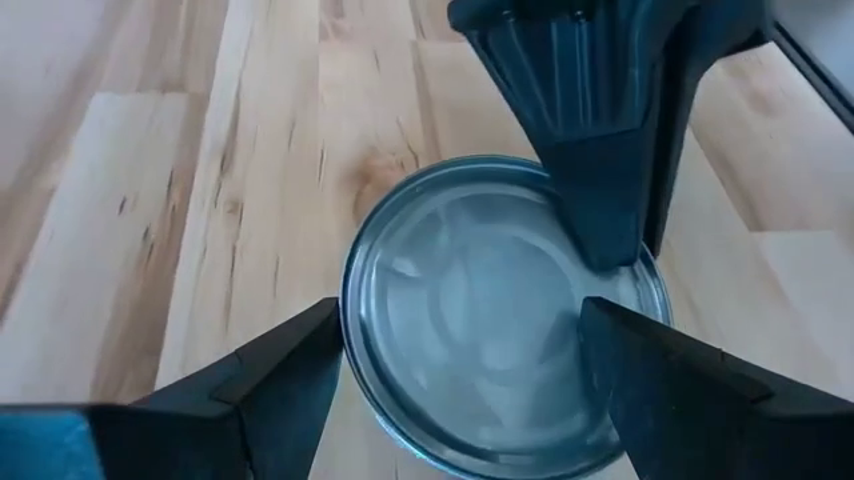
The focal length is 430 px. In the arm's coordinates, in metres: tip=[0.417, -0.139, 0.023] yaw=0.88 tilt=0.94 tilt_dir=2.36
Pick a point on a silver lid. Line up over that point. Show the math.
Silver lid: pixel (494, 320)
Spot straight below the gripper: (469, 319)
Offset right in the picture ≈ 0.005 m
Offset up in the picture ≈ -0.002 m
Picture right, in the arm's axes = (cos(yaw), sin(yaw)) = (cos(0.88), sin(0.88)) = (0.637, 0.771)
Picture up, in the arm's axes = (-sin(yaw), cos(yaw)) = (-0.771, 0.637)
Move = offset right × picture right + offset up × picture up = 0.005 × (0.637, 0.771) + (-0.002) × (-0.771, 0.637) = (0.005, 0.003) m
New position = tip + move = (0.417, -0.139) + (0.005, 0.003) = (0.422, -0.136) m
Length of the move = √(0.005² + 0.003²) = 0.006 m
Lined up to begin with (within 0.02 m)? 0.006 < 0.02, so yes
